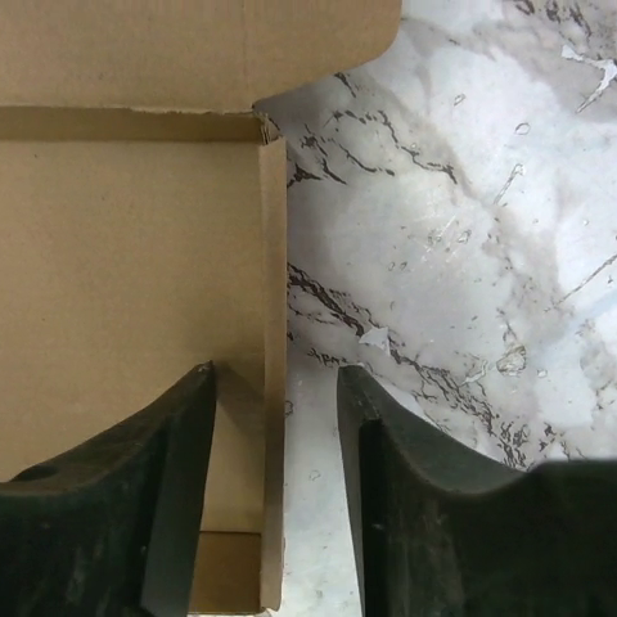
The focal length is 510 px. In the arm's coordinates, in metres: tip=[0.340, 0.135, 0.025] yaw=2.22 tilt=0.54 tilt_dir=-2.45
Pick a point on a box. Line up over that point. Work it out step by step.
Box: at (86, 172)
Where the gripper would land: (276, 372)
Error right in the image ~ -0.050 m
Error up in the image ~ 0.057 m
Image right, in the arm's axes = (cos(yaw), sin(yaw)) = (cos(2.22), sin(2.22)) = (-0.605, 0.797)
Image up, in the arm's axes = (-sin(yaw), cos(yaw)) = (-0.797, -0.605)
Move = error right * image right + error up * image up = -0.050 * (-0.605, 0.797) + 0.057 * (-0.797, -0.605) = (-0.015, -0.074) m
New position = tip + move = (0.340, 0.135) + (-0.015, -0.074) = (0.325, 0.061) m
Distance to move = sqrt((-0.015)**2 + (-0.074)**2) = 0.076 m
Lined up before moving (within 0.02 m)? 0.076 >= 0.02, so no
